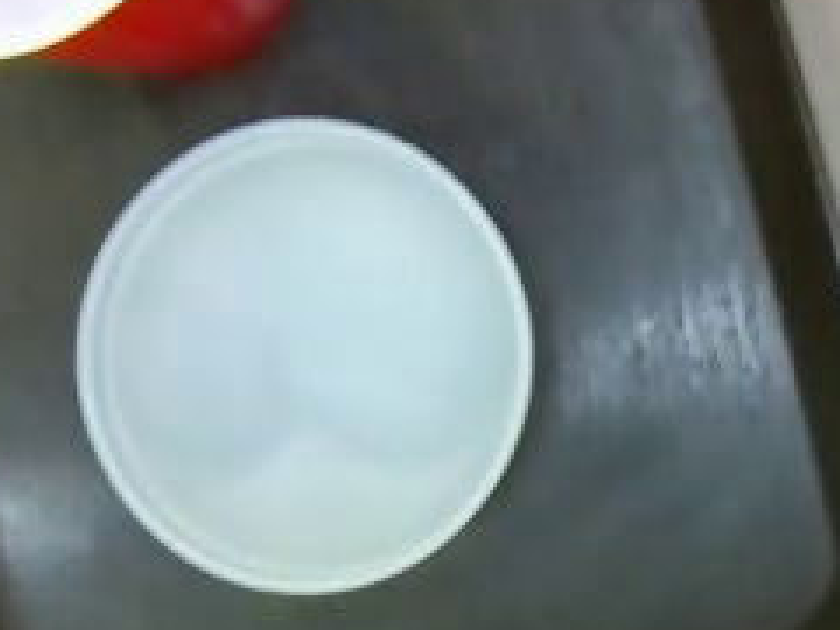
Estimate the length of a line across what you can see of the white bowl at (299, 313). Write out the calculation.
Physical size: about 11.6 cm
Edges: (304, 120), (304, 593)
Size in pixels = 593 - 120 = 473 px
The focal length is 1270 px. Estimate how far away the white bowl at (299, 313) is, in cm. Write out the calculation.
Depth = focal length * physical size / size in pixels = 1270 * 11.6 / 473 = 31.1 cm
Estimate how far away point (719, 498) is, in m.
0.340
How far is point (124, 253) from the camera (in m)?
0.301
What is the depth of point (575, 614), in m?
0.349
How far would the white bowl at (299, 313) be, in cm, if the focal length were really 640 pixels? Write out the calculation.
Depth = focal length * physical size / size in pixels = 640 * 11.6 / 473 = 15.7 cm
